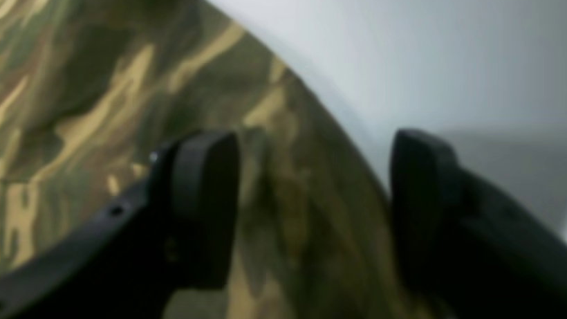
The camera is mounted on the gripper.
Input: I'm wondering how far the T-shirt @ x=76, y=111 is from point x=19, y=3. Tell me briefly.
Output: Just about 108 millimetres.
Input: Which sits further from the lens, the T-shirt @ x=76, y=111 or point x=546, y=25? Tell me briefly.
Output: It would be the T-shirt @ x=76, y=111.
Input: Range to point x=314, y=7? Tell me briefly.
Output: 146 millimetres.
